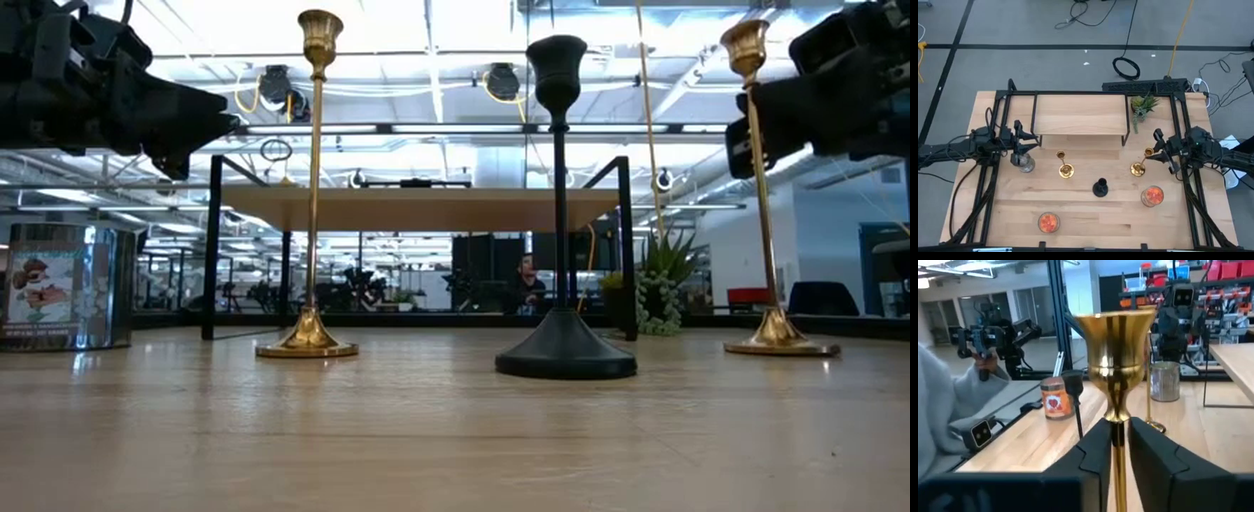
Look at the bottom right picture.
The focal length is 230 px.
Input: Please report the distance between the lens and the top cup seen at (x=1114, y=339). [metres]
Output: 0.082 metres
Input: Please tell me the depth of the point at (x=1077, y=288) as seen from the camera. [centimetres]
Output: 470.6 centimetres
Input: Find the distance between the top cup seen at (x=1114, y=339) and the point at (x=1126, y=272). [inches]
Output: 196.1 inches
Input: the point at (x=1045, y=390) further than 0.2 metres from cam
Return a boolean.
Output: True
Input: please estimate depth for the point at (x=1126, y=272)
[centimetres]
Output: 445.6 centimetres
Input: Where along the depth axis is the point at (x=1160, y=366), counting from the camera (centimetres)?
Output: 59.5 centimetres
